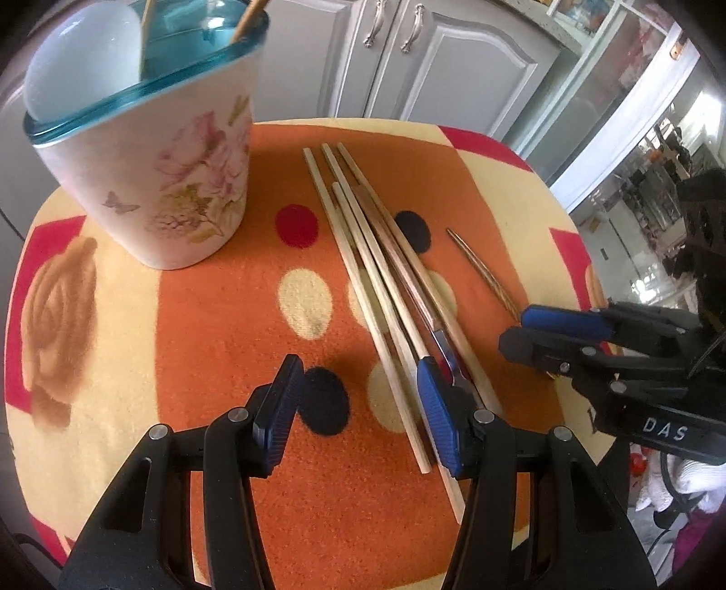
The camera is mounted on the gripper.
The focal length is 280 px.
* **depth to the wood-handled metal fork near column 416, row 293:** 165 mm
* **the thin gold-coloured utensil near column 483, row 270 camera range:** 191 mm
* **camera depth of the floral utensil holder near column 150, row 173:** 73 mm
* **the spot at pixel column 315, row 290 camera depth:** 158 mm
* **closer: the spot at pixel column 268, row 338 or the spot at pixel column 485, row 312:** the spot at pixel column 268, row 338
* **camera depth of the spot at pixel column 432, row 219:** 203 mm
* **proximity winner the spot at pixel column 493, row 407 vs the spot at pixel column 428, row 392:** the spot at pixel column 428, row 392
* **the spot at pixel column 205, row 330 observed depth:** 134 mm
